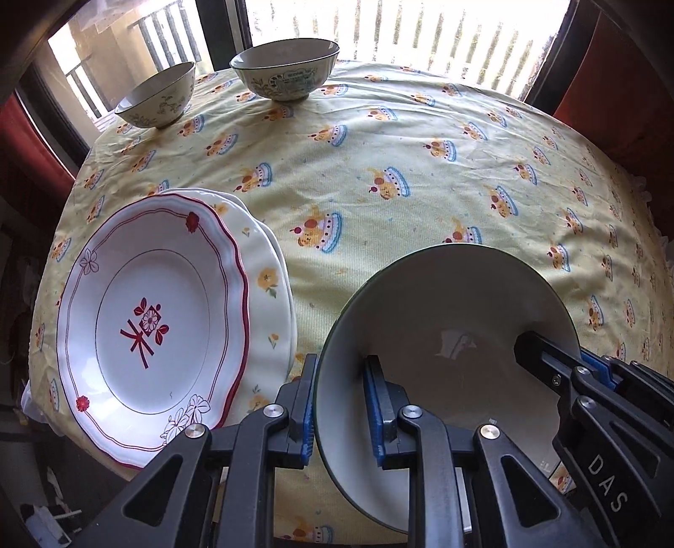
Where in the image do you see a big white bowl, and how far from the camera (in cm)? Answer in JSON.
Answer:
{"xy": [446, 304], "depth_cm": 11.9}

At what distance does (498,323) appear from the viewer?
0.382 ft

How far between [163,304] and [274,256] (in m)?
0.09

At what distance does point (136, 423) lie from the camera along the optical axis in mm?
112

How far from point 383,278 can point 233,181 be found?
0.585 feet

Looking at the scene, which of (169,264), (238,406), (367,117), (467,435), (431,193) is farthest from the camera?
(367,117)

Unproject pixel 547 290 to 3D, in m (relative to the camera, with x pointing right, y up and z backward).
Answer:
(0.100, 0.002, -0.095)

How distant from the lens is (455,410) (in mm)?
121

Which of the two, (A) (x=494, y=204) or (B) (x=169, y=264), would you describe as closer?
(B) (x=169, y=264)

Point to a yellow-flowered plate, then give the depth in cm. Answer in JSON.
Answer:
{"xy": [265, 269], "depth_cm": 13.5}

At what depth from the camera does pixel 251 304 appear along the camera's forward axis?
126 millimetres

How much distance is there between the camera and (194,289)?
0.473ft

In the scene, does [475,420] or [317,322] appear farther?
[317,322]

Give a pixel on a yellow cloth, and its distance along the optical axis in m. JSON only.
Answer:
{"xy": [421, 168], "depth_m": 0.214}

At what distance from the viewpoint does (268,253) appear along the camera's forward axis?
0.14 metres

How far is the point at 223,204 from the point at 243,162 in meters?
0.09

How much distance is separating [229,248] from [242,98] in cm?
28.1

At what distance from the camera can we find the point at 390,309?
0.11 metres

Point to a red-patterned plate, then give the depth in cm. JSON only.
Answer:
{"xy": [152, 324], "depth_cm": 14.0}

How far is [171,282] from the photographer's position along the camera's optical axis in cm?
14.7

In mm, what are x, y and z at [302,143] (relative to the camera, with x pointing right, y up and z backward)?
(-36, 145, -217)

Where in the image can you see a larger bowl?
[286, 70]

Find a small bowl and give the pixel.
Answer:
[157,100]
